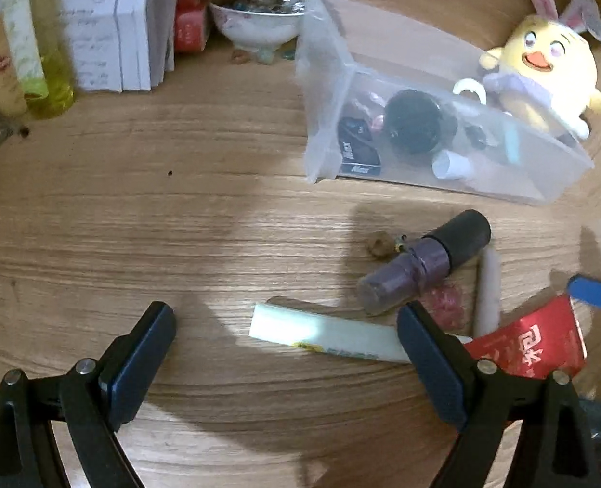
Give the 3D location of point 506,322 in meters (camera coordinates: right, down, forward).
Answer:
(0.130, 0.052, 0.149)

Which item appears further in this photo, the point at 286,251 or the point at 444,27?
the point at 444,27

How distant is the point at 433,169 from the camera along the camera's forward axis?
0.565ft

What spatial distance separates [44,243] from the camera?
0.116 m

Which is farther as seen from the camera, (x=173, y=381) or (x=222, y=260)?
(x=222, y=260)

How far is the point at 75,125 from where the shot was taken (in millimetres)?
161

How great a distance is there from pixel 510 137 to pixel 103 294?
0.794 ft

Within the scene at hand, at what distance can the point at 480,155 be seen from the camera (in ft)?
0.521

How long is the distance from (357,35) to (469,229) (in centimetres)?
20.4

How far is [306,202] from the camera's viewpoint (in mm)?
164

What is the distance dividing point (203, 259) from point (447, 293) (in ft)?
0.418

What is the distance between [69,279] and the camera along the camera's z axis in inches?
4.42

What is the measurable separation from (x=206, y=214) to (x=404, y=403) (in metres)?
0.135

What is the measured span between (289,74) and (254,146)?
0.110 meters

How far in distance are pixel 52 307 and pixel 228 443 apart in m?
0.103

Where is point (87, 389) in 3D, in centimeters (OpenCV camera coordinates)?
(-5.5, 4.0, 5.6)

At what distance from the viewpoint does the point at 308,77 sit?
18.6 cm

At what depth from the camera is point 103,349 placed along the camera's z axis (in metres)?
0.103

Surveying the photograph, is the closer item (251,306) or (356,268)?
(251,306)

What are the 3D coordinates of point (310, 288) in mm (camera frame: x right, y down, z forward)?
(5, 21, 139)

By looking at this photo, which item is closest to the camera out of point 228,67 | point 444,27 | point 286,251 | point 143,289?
point 143,289

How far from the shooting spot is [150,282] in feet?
0.405

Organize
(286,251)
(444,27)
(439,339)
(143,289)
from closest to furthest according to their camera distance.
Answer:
(439,339)
(143,289)
(286,251)
(444,27)
